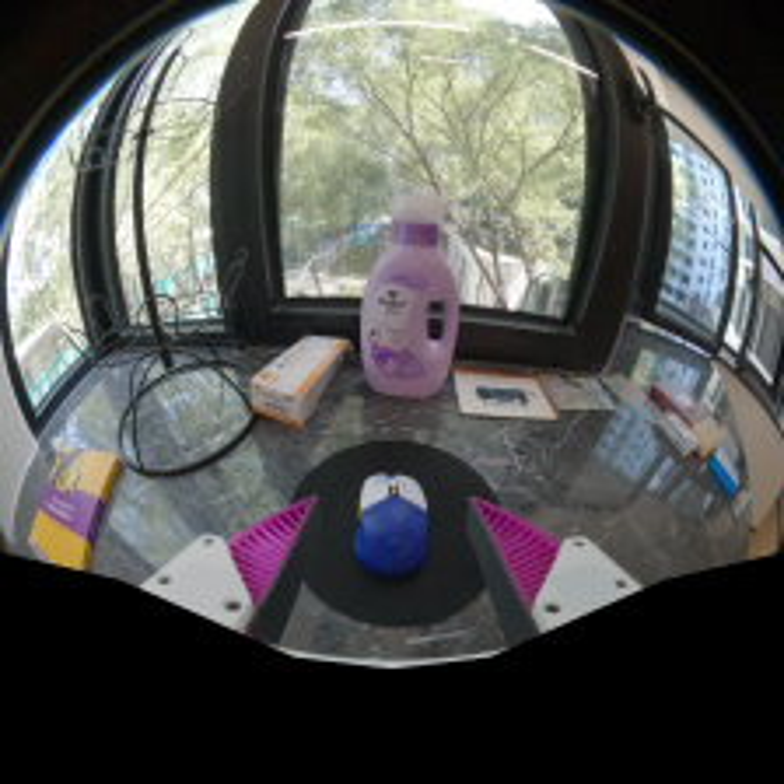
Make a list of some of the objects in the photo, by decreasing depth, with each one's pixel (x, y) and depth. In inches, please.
white picture card: [481, 393]; 17.8 in
purple detergent bottle: [400, 358]; 15.7 in
white orange box: [292, 386]; 14.2 in
round black mouse pad: [449, 579]; 9.0 in
blue computer mouse: [390, 540]; 8.9 in

